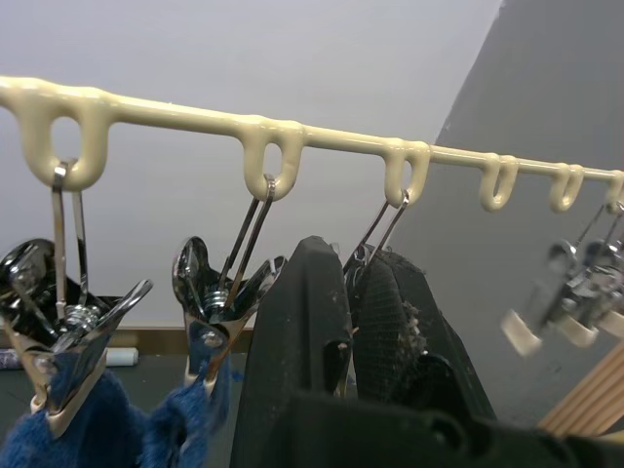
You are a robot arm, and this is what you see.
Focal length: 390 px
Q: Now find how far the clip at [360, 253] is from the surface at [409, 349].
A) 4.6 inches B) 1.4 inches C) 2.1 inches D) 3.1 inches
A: B
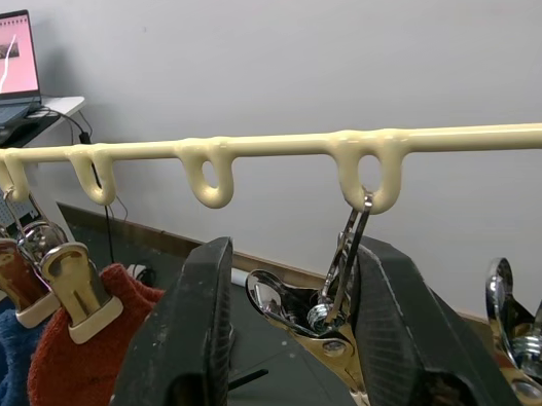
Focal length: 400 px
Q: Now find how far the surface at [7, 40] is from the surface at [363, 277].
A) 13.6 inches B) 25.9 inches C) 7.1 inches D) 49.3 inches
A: D
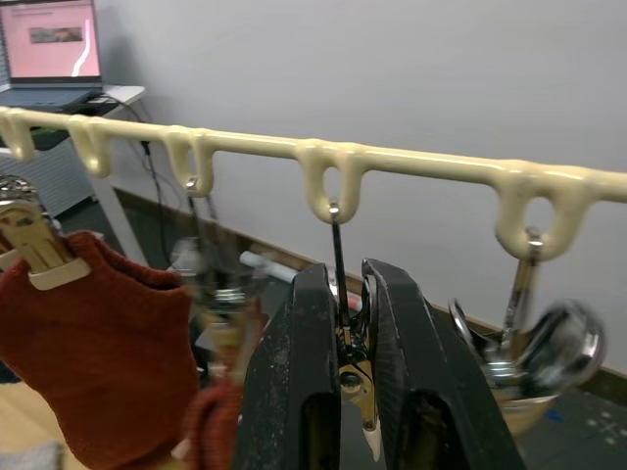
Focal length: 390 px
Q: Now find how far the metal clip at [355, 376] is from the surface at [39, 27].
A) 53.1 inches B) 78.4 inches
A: A
